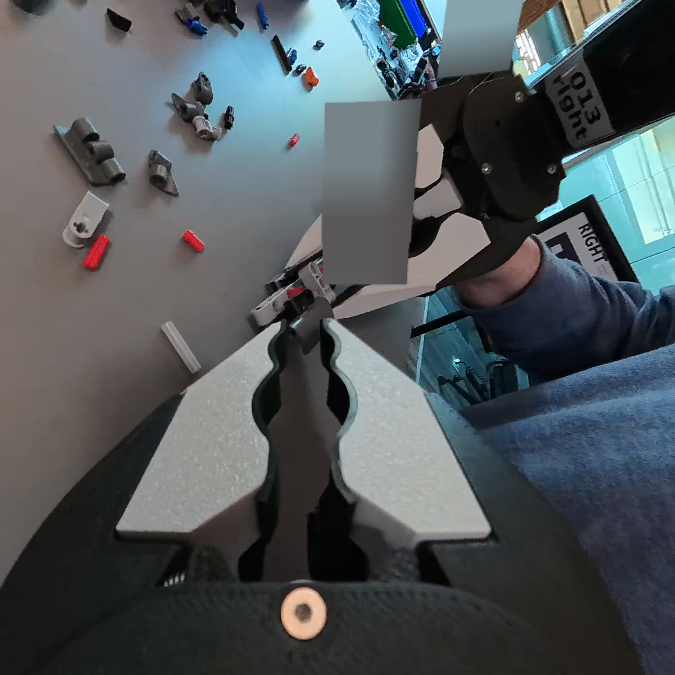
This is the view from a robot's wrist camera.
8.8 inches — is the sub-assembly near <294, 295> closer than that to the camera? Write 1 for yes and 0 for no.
1
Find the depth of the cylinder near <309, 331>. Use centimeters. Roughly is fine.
I'd say 16 centimeters.
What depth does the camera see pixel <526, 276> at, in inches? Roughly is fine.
Its depth is about 13 inches.
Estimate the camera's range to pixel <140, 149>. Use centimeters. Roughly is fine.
I'd estimate 17 centimeters.
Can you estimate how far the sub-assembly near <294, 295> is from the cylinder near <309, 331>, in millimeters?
Somewhere around 26 millimeters.
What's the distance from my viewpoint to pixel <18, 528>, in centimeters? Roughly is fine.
Somewhere near 9 centimeters.
